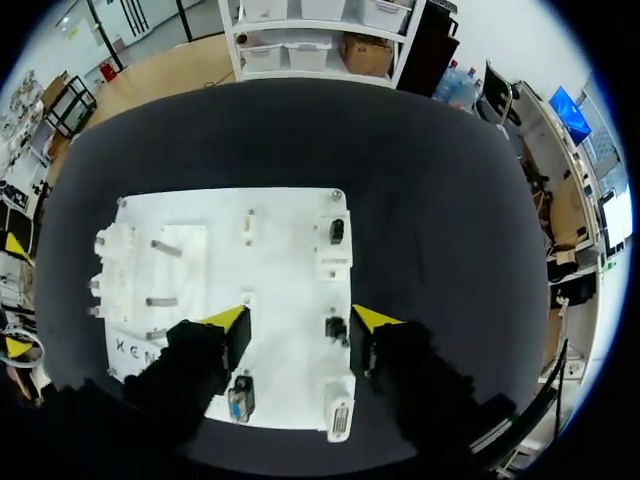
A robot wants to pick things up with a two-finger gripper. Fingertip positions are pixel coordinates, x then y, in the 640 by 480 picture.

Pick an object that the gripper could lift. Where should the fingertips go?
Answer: [[313, 238], [363, 239]]

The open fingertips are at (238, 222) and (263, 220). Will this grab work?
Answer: Yes

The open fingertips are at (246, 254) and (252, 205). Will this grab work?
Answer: Yes

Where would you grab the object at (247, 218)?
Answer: [[235, 228], [267, 230]]

